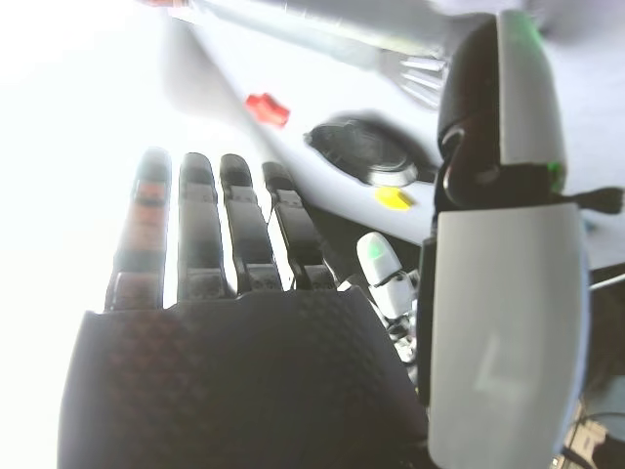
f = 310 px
When you look at this picture and think about how far things are from the camera, which would you say is nearer, the spot at 349,230 or the spot at 251,42?
The spot at 251,42
How far back from the lens is the spot at 552,26? Spell it out.
Nineteen centimetres
How far is the spot at 350,217 from me, looking through this camera? Spell it out.
Eighty-three centimetres
What's the distance to the spot at 566,35 from the camera position? Spell it out.
Nineteen centimetres
Tell me how far into the scene the spot at 582,187 sits, measured from the camera. Spell it out.
Thirty-two centimetres
Estimate the distance that separates the spot at 350,217 and the spot at 349,230. Spell it out.
Four centimetres
